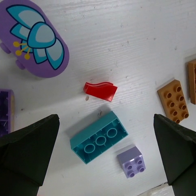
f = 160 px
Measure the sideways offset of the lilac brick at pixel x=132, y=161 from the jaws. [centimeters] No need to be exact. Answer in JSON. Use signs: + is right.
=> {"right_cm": 3}
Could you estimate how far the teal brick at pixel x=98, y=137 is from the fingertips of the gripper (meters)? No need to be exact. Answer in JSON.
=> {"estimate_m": 0.05}
